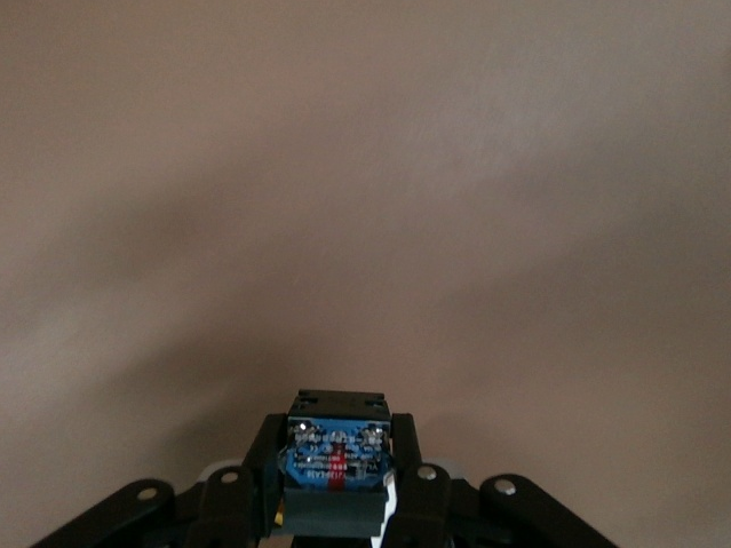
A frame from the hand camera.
Depth to the surface at column 708, row 74, please. In millimeters, please. No need to be exact. Digits only. Answer: 343
Depth to the surface at column 206, row 84, please. In millimeters, please. No need to be exact. Digits only. Answer: 323
Depth to the surface at column 387, row 139, please. In millimeters, please. No need to be exact. Digits only. Answer: 333
